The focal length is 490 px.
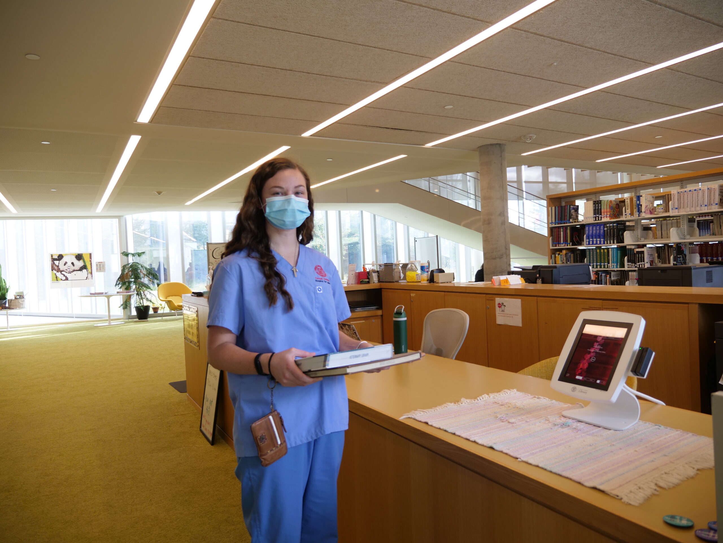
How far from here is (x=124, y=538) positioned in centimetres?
254

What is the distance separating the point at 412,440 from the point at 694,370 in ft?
8.22

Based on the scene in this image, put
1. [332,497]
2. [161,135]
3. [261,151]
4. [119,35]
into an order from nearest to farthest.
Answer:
[332,497] → [119,35] → [161,135] → [261,151]

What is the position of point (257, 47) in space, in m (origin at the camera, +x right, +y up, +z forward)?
(-0.78, 1.67, 3.65)

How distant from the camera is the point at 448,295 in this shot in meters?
5.15

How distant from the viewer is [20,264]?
43.8ft

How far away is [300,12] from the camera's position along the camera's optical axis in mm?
3176

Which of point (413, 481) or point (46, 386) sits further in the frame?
point (46, 386)

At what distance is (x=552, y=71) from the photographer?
4477mm

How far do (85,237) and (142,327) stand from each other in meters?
4.04

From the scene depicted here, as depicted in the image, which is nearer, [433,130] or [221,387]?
[221,387]

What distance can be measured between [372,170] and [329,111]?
12.6ft

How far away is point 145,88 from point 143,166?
344 centimetres

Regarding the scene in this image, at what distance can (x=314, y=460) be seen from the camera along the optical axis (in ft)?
4.70

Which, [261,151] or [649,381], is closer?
[649,381]

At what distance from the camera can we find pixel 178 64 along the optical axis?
3883mm

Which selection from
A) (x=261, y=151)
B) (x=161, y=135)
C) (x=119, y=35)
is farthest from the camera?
(x=261, y=151)

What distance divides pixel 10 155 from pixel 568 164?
9.01m

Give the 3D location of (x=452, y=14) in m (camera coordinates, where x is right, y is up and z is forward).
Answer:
(0.62, 1.74, 3.33)

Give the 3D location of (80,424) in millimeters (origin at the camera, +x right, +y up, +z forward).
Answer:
(-2559, -1394, 4465)

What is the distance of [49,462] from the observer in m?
3.60

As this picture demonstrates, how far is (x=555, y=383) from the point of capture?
1495mm

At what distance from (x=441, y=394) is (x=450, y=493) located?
527mm
